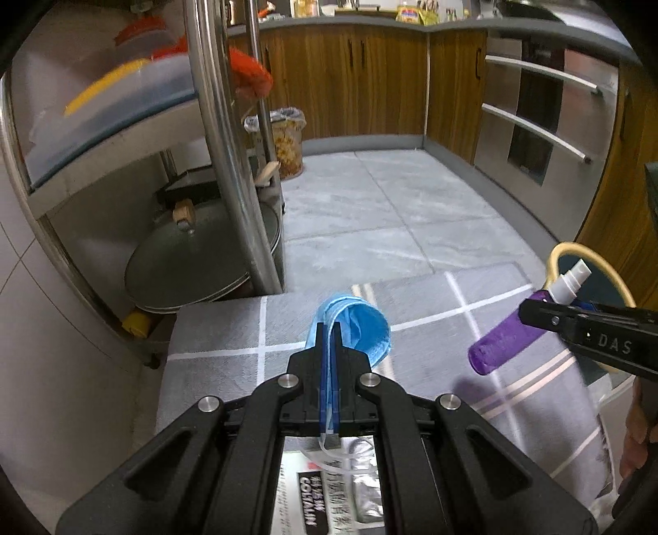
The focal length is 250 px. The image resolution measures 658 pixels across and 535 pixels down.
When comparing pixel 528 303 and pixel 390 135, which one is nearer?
pixel 528 303

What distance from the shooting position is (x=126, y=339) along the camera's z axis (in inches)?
14.93

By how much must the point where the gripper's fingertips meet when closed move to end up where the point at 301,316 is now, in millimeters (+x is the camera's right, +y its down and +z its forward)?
(-29, 20, 161)

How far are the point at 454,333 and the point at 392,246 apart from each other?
49.0cm

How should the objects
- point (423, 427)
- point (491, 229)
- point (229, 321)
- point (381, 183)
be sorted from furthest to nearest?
point (381, 183) → point (491, 229) → point (229, 321) → point (423, 427)

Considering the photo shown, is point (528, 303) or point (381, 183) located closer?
point (528, 303)

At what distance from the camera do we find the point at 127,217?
0.499 m

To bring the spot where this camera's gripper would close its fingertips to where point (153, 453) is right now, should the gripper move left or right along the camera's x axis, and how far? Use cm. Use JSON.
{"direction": "left", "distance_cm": 4.5}

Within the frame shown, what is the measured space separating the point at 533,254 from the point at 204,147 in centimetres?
150.2

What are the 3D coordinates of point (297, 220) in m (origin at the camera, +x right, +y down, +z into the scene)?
(-0.097, -0.168, 0.855)

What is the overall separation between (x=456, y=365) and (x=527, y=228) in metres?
0.779

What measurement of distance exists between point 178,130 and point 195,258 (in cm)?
24.8

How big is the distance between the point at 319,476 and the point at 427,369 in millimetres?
151

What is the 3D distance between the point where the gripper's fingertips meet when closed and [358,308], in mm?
23

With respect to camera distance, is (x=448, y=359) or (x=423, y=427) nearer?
(x=423, y=427)

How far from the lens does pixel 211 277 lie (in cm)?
35.1

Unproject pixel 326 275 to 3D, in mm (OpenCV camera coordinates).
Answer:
(1, 15, 662)

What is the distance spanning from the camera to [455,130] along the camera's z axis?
38.22 inches

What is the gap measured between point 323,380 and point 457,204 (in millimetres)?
1006

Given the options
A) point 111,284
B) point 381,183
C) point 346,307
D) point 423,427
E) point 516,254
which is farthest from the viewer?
point 381,183

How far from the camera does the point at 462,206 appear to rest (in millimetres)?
877

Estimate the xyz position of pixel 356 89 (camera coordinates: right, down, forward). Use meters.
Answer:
(0.155, -0.927, 1.060)

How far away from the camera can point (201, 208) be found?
50.1cm

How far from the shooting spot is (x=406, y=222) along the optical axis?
81.4 centimetres

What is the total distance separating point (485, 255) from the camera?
2.214ft

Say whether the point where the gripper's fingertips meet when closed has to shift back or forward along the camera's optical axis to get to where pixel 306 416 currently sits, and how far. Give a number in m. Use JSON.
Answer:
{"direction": "back", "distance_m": 0.064}

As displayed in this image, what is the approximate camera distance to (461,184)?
3.325 feet
